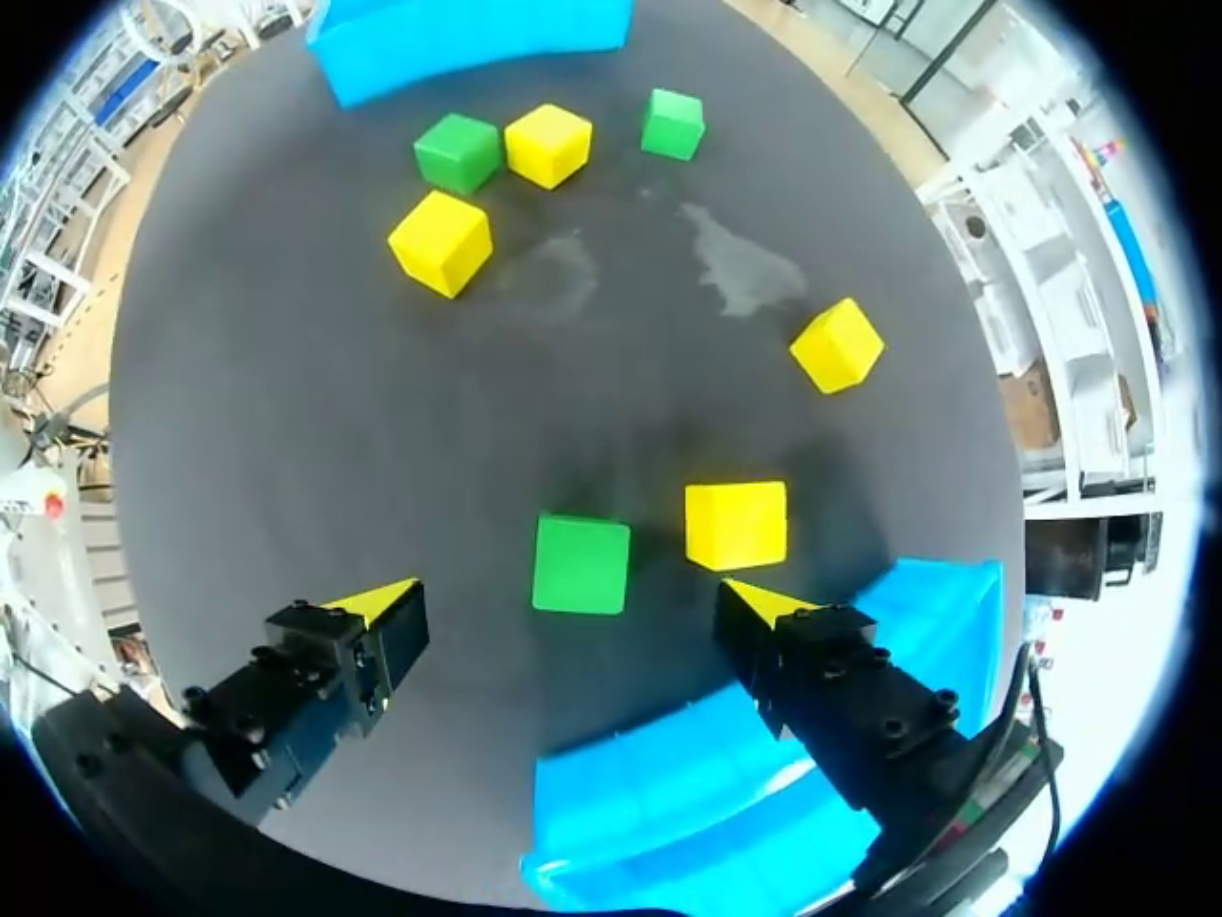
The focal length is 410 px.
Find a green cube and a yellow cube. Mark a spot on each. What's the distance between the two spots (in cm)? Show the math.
Green cube: pixel (583, 566), depth ≈ 12.1 cm
Yellow cube: pixel (736, 526), depth ≈ 12.8 cm
Offset across the image ≈ 5.2 cm
Depth offset = 12.8 - 12.1 = 0.7 cm
Total distance = √(offset across the image² + depth offset²) = √(5.2² + 0.7²) = 5.2 cm
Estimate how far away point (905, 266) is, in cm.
18.4
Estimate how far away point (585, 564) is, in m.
0.121
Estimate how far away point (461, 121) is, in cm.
14.3
